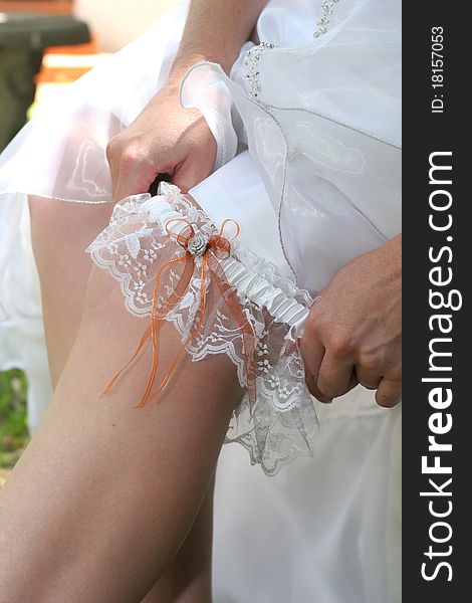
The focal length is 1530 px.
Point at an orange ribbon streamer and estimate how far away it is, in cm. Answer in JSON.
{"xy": [177, 294], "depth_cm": 119.4}
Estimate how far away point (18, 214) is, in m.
1.540
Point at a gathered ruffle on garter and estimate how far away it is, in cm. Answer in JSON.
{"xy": [216, 313], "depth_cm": 119.9}
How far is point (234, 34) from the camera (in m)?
1.378
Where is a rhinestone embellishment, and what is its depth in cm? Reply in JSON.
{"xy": [254, 65], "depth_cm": 123.0}
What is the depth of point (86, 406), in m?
1.181
